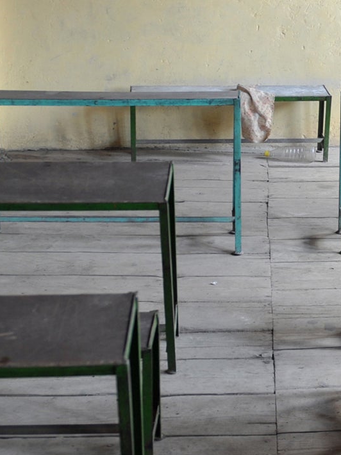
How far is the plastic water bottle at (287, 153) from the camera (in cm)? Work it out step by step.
Edges: (263, 153), (318, 153)
Physical size: about 34.0 cm
Size in pixels = 318 - 263 = 55 px
Focal length: about 940 px
Distance from the camera = focal length * physical size / size in pixels = 940 * 34.0 / 55 = 581.1 cm
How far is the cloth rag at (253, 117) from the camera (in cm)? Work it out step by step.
Edges: (254, 87), (260, 143)
Physical size: about 31.9 cm
Size in pixels = sqrt((260 - 254)^2 + (143 - 87)^2) = 56 px
Distance from the camera = focal length * physical size / size in pixels = 940 * 31.9 / 56 = 535.5 cm
